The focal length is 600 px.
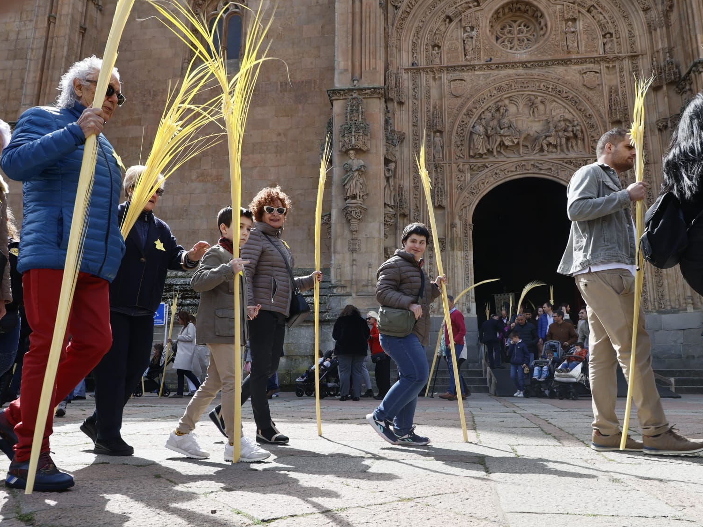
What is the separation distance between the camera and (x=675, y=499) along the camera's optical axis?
210 cm

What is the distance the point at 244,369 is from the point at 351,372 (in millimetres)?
1699

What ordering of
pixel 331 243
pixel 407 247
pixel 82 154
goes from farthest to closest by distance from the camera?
1. pixel 331 243
2. pixel 407 247
3. pixel 82 154

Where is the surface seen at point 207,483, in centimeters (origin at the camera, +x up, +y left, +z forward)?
(-88, 58, 239)

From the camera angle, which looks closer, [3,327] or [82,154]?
[82,154]

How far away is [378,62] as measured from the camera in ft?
44.6

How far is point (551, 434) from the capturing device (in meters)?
4.26

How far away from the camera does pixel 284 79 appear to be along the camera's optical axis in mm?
15280

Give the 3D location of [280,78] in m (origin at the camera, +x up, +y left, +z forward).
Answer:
(4.74, 1.82, 15.35)

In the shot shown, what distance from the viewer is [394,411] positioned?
3.93m

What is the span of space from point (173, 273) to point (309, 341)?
441 cm

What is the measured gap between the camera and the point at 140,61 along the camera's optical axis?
53.2 feet

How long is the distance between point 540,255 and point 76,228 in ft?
78.7

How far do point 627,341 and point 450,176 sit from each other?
11.3 m

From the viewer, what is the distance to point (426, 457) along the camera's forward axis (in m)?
3.24

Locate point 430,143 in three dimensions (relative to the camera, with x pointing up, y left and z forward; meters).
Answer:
(2.91, -1.92, 14.52)

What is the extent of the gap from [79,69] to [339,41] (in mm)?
11656

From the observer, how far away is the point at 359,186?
1276 cm

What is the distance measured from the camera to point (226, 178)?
592 inches

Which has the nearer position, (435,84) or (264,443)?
(264,443)

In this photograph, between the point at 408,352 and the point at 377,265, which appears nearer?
the point at 408,352

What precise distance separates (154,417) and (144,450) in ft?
8.09

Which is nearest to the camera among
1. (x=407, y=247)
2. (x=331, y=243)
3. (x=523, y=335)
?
(x=407, y=247)
